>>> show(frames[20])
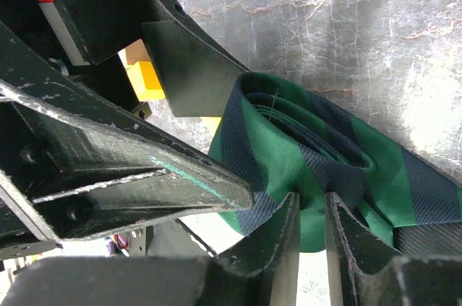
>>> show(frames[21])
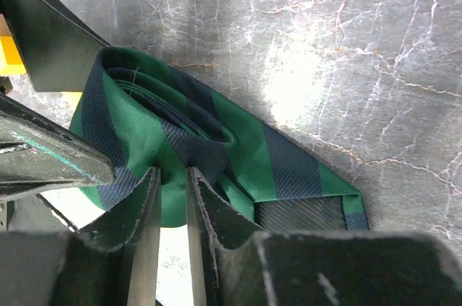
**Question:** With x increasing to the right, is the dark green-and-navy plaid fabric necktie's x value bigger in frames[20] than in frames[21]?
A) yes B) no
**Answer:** A)

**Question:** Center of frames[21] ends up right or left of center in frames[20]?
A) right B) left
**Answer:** A)

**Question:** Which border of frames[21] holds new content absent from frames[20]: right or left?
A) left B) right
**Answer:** B)

